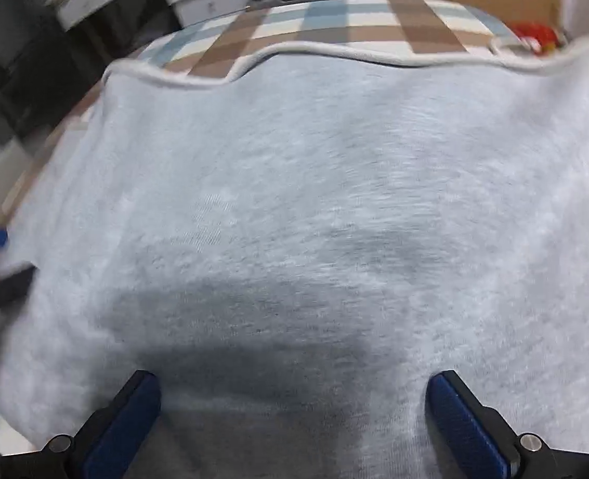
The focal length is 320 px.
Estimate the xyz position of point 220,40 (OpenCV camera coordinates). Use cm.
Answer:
(-10.7, -29.7, 40.1)

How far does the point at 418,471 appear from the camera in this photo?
0.272 ft

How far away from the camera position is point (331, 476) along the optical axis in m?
0.09

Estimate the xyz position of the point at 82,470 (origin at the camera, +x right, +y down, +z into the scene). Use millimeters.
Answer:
(-52, 53, 50)

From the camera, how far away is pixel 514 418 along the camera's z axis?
0.274ft

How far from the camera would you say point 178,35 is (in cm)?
47.7

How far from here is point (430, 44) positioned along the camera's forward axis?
28.6cm

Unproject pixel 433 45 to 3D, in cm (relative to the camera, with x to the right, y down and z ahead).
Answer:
(14.9, -21.9, 28.4)

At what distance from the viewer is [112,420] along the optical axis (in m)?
0.07

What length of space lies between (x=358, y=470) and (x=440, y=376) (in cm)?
4.3

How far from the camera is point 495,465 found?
0.05m

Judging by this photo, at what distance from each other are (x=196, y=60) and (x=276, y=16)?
16.3cm

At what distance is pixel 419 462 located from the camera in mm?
85

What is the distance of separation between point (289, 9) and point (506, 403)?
1.896 feet

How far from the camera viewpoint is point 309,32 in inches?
13.96

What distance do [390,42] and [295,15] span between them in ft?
0.65
